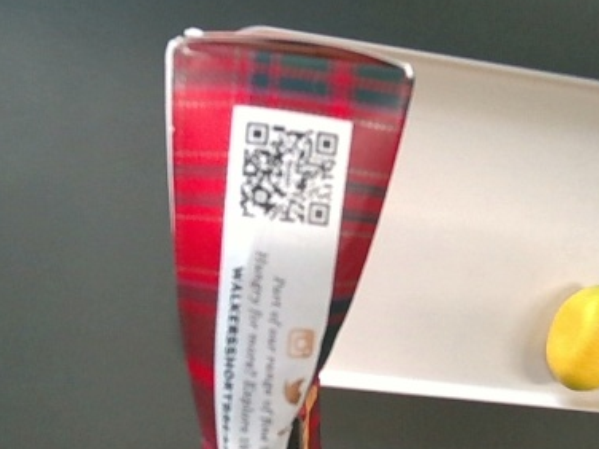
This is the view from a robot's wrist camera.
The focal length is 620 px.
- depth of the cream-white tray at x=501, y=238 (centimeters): 49.8
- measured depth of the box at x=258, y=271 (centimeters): 9.7
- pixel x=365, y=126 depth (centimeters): 9.7
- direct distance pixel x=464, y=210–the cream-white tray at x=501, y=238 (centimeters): 3.8
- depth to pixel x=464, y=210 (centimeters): 49.3
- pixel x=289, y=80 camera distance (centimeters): 9.5
